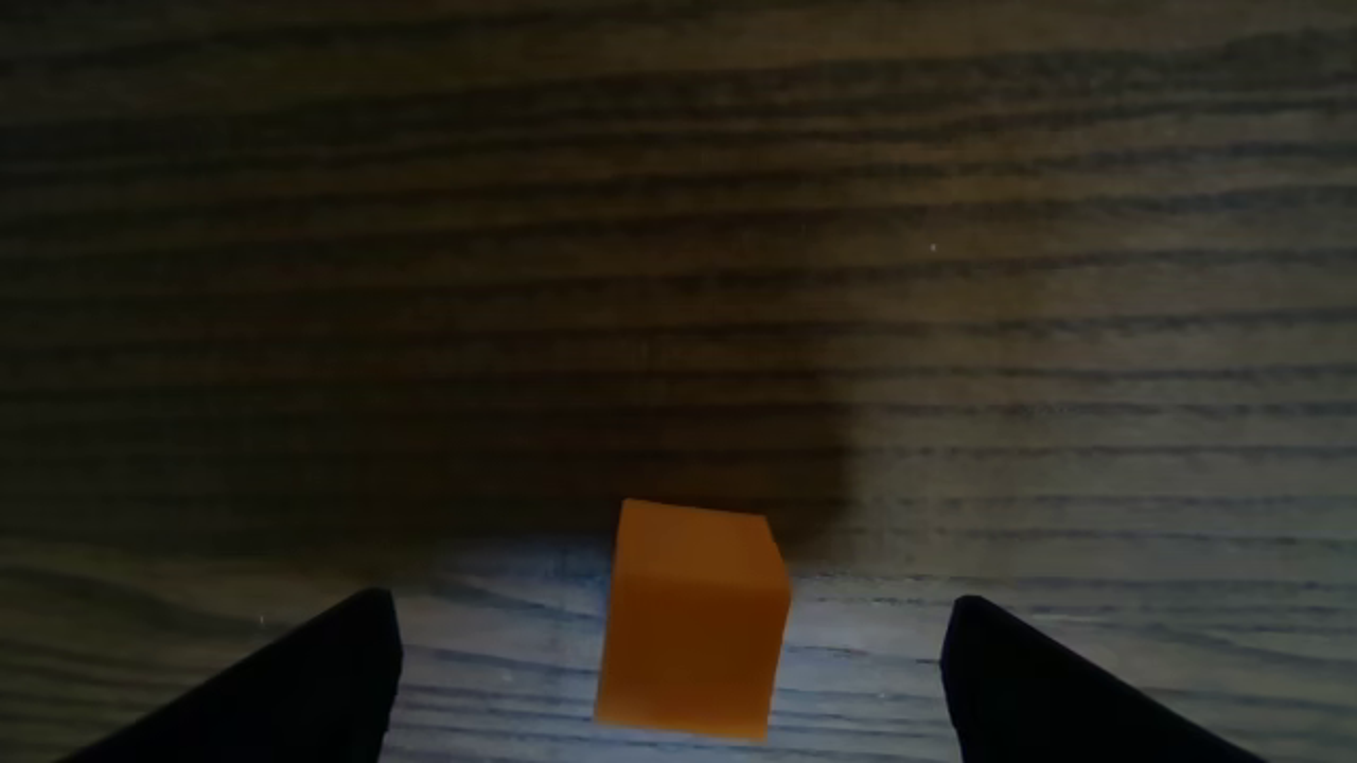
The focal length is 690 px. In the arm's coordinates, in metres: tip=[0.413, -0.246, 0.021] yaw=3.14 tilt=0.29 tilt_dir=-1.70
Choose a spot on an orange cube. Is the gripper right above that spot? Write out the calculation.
Orange cube: at (690, 615)
Going straight down, the gripper lands at: (666, 632)
Offset right in the picture: about 0.004 m
Offset up in the picture: about 0.003 m
Picture right, in the arm's axes = (cos(yaw), sin(yaw)) = (cos(3.14), sin(3.14)) = (-1.000, 0.002)
Picture up, in the arm's axes = (-sin(yaw), cos(yaw)) = (-0.002, -1.000)
Move = offset right * picture right + offset up * picture up = 0.004 * (-1.000, 0.002) + 0.003 * (-0.002, -1.000) = (-0.004, -0.003) m
Goal = tip + move = (0.413, -0.246) + (-0.004, -0.003) = (0.409, -0.249) m
Distance to move = sqrt((-0.004)^2 + (-0.003)^2) = 0.005 m
Lined up (within 0.02 m)? 0.005 < 0.02, so yes
